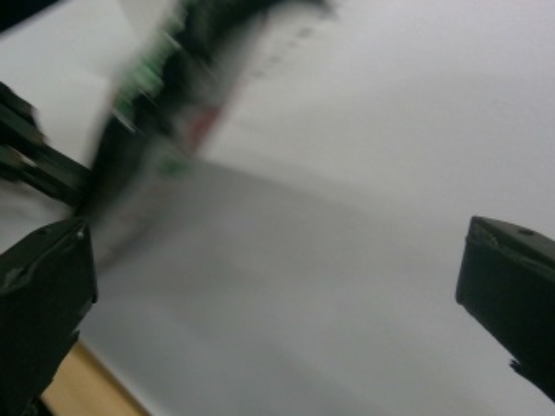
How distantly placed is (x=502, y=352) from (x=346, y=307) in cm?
6.6

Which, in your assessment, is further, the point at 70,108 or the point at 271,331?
the point at 70,108

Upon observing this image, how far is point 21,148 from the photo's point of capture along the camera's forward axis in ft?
0.70

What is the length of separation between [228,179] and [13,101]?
0.14 meters

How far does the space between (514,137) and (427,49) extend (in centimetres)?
10.9

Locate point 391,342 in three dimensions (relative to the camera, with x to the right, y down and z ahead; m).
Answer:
(0.051, 0.061, 0.176)

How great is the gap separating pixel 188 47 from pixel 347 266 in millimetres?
130

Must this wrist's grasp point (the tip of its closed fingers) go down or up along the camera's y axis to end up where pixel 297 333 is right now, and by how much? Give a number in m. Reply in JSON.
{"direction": "down", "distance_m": 0.054}

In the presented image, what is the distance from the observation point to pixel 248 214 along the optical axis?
229 mm

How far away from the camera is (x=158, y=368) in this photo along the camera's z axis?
0.18 m

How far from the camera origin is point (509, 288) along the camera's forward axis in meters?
0.08

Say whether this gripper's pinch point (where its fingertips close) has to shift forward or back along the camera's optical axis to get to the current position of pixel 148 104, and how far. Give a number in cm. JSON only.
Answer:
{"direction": "forward", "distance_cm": 2.7}

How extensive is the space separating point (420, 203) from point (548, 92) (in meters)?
0.13

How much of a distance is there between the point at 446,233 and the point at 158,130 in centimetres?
15.5

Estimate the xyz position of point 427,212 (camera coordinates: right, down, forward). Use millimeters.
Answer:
(82, 2, 216)

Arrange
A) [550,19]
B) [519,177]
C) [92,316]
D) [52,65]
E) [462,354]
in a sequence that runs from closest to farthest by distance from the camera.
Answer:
[462,354], [92,316], [519,177], [550,19], [52,65]

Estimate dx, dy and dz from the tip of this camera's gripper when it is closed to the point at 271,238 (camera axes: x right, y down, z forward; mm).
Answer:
(-2, 11, 103)

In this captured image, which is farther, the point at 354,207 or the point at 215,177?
the point at 215,177

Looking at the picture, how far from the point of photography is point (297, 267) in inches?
8.00

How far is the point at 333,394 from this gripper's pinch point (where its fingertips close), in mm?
94

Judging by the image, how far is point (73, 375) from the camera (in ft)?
0.60

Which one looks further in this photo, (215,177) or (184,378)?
(215,177)

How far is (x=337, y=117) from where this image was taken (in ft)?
0.89

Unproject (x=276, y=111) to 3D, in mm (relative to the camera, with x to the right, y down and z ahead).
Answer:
(-1, -72, 284)

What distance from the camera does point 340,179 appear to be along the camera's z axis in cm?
23.7

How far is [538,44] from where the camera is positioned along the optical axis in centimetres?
29.4

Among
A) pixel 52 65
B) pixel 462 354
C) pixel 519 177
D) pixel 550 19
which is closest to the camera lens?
pixel 462 354
